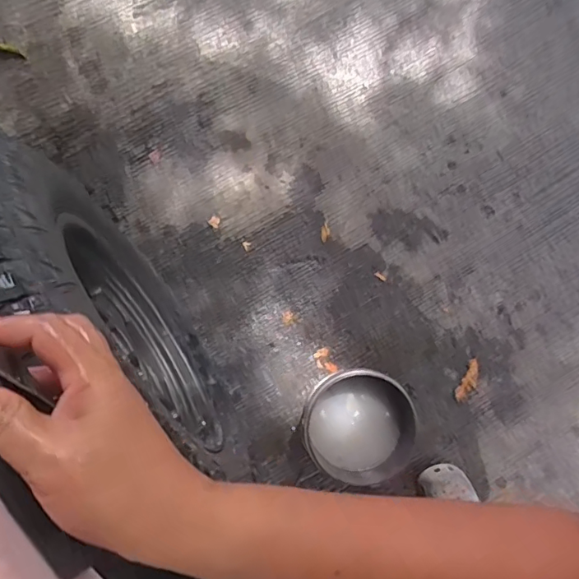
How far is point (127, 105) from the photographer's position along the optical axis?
48.96 inches

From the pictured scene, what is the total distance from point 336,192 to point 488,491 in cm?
84.1

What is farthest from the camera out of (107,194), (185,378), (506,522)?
(107,194)

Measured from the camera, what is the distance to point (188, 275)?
1.230 m

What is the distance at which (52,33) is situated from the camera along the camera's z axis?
1.247 m

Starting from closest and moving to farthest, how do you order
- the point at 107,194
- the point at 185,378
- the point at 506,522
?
1. the point at 506,522
2. the point at 185,378
3. the point at 107,194

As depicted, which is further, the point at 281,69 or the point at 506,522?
the point at 281,69

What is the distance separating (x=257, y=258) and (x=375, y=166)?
39.2cm

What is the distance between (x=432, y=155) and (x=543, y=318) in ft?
1.674

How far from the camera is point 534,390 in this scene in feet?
4.060

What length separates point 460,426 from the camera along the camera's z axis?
48.84 inches

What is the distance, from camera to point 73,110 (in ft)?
4.078

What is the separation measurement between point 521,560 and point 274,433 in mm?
995

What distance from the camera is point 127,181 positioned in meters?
1.238

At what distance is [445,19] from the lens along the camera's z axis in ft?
4.354

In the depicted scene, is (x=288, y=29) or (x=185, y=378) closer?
(x=185, y=378)

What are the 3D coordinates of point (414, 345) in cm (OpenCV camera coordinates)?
(31.9, 14.3, 124.5)

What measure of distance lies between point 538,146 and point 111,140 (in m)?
1.121

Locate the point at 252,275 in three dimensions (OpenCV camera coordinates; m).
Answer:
(-0.093, -0.036, 1.242)

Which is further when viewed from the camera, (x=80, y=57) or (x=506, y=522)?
(x=80, y=57)

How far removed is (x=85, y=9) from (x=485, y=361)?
53.73 inches

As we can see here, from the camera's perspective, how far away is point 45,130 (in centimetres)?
123.9

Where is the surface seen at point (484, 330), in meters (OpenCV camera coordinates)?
(0.501, 0.105, 1.261)
